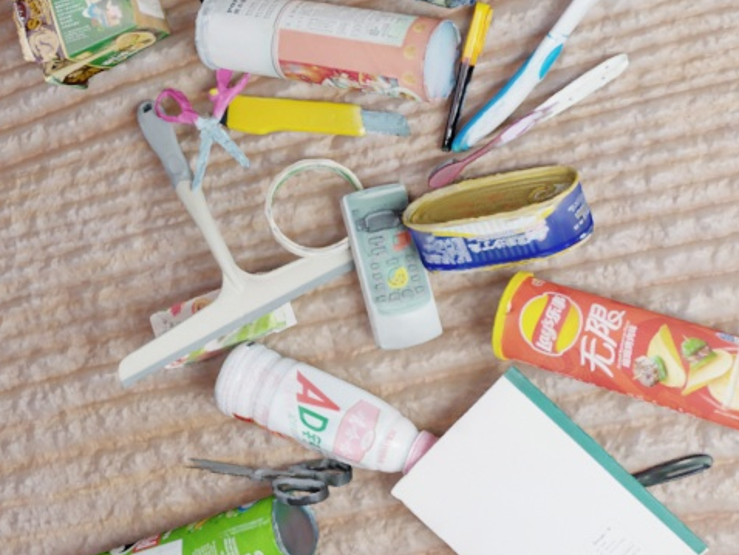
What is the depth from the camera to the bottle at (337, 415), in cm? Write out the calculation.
Opposite edges: (220, 369), (423, 455)
Real size parallel to the image plane ≈ 18.6 cm
Size in pixels = √((423 − 220)² + (455 − 369)²) = 220 px
Focal length ≈ 1420 px
Depth = focal length × real size ÷ size in pixels = 1420 × 18.6 ÷ 220 = 120.1 cm
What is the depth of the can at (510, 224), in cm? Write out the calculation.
Opposite edges: (411, 237), (588, 202)
Real size parallel to the image plane ≈ 14.1 cm
Size in pixels = √((588 − 411)² + (237 − 202)²) = 180 px
Depth = focal length × real size ÷ size in pixels = 1420 × 14.1 ÷ 180 = 111.2 cm
